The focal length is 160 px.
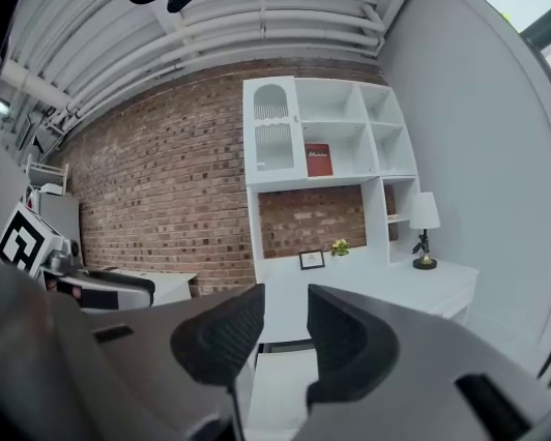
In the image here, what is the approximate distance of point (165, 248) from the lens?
43.88 inches

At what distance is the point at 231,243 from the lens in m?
1.088

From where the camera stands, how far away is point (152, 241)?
1.118m

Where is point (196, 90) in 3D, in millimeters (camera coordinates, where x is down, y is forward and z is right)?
(-1179, 1094, -756)

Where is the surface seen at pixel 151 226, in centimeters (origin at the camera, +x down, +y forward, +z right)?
(6.0, 111.7, -101.9)

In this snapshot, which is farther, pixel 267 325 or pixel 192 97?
pixel 192 97

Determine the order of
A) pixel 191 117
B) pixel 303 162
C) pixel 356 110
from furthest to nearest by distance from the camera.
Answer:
pixel 191 117
pixel 356 110
pixel 303 162

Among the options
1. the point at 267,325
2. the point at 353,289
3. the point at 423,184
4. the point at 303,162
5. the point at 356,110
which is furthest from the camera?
the point at 423,184

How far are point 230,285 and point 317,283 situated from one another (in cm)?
66.4

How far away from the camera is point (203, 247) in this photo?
1.099 m

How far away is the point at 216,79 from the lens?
1.087m

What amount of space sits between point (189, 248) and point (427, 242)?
1519 millimetres

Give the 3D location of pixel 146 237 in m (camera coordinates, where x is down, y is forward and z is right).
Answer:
(0.157, 1.120, -1.081)

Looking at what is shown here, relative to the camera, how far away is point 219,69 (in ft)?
3.573

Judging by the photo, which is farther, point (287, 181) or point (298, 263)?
point (298, 263)

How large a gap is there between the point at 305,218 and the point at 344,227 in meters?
0.293

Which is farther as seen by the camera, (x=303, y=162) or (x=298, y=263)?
(x=298, y=263)

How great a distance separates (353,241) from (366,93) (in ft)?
3.557

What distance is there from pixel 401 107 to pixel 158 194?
87.35 inches

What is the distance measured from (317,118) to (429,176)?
96.6 cm

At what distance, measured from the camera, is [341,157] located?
96.8 cm

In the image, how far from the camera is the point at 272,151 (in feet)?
2.420

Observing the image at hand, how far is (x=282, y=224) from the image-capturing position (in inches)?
42.06
